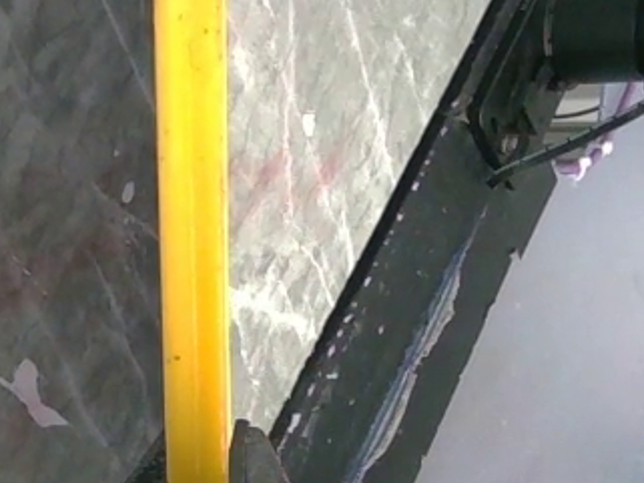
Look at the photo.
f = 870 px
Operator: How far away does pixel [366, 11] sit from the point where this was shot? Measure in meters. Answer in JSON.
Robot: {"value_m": 0.429}
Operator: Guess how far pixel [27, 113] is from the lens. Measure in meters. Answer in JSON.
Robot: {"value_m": 0.291}
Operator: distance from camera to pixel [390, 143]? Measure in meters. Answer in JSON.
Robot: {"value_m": 0.452}
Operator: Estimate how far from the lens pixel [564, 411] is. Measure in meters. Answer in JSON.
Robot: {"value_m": 0.652}
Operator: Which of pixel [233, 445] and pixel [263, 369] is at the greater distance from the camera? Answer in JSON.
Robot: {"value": "pixel [263, 369]"}
